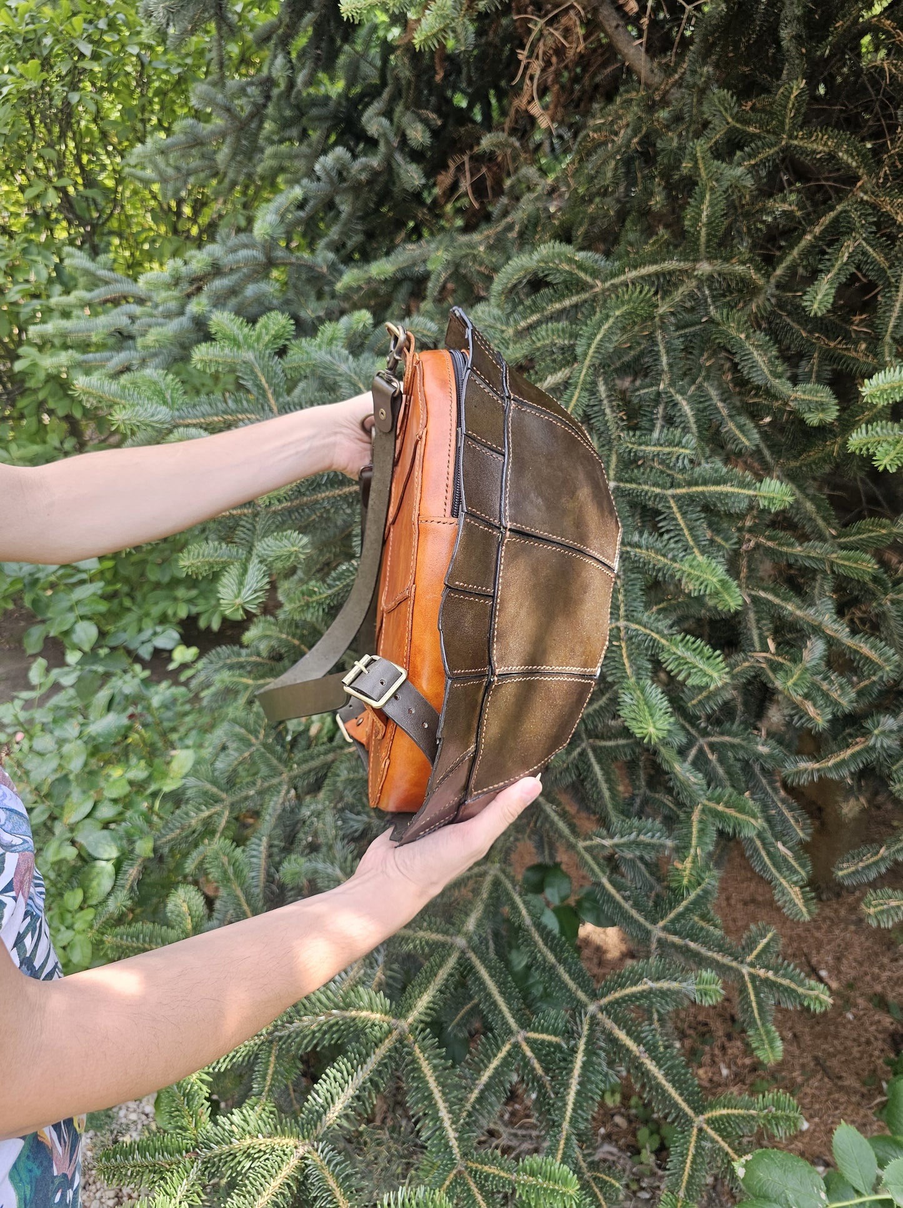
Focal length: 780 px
Based on the photo, the length of the tan leather side panel at (415, 566) is estimated at 31cm.
In this image, the depth of the tan leather side panel at (415, 566) is roughly 51cm.
